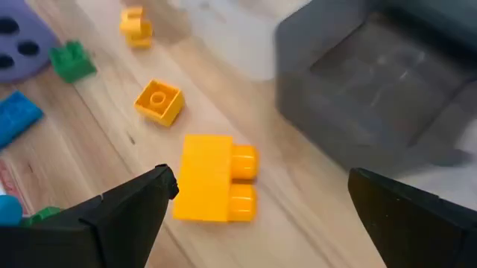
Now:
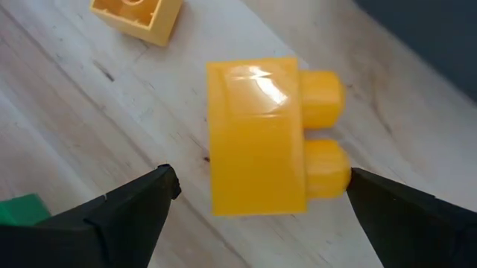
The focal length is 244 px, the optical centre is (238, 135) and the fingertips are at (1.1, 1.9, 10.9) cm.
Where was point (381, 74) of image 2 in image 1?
[295, 153]
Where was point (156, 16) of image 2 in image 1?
[167, 111]
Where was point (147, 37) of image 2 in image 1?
[159, 121]
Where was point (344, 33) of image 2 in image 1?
[273, 128]
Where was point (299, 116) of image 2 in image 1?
[229, 168]
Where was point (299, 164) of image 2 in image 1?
[225, 195]
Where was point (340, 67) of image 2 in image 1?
[270, 147]
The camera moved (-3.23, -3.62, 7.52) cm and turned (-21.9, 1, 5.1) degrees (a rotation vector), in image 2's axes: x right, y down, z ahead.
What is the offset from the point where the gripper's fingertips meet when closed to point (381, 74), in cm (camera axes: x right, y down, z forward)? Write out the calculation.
In image 1: (295, 153)
Lens distortion: small
With the camera's turn undone = (295, 153) rotated by (21.9, -1, -5.1) degrees = (290, 52)
Shift in x = 290 - 381 = -91 px
Pixels from centre = 290 - 238 = 52 px
Depth = (focal length * move right - pixels from centre * move ahead) / shift = (244 * (-3.23) - 52 * 7.52) / (-91) = (-788.12 - 391.04) / (-91) = -1179.16 / (-91) = 13.0 cm
Right of the camera = (x - centre x) * depth / focal length = (381 - 238) * 13.0 / 244 = 7.6 cm
Down from the camera = (y - centre y) * depth / focal length = (74 - 135) * 13.0 / 244 = -3.2 cm
From the fingertips = (right, down, depth) - fingertips = (7.6, -3.2, 13.0) - (1.1, 1.9, 10.9) = (6.5, -5.1, 2.1) cm
If I closed now, would that point be between the fingertips? no
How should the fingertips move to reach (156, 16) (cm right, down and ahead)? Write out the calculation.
In image 1: (167, 111)
Lens distortion: small
With the camera's turn undone = (167, 111) rotated by (21.9, -1, -5.1) degrees = (147, 15)
Shift in x = 147 - 156 = -9 px, too small to triangulate
Estimated depth: about 11.1 cm
Right of the camera = (x - centre x) * depth / focal length = (156 - 238) * 11.1 / 244 = -3.7 cm
Down from the camera = (y - centre y) * depth / focal length = (16 - 135) * 11.1 / 244 = -5.4 cm
From the fingertips = (right, down, depth) - fingertips = (-3.7, -5.4, 11.1) - (1.1, 1.9, 10.9) = (-4.8, -7.3, 0.2) cm
If I closed now, would that point be between the fingertips? no
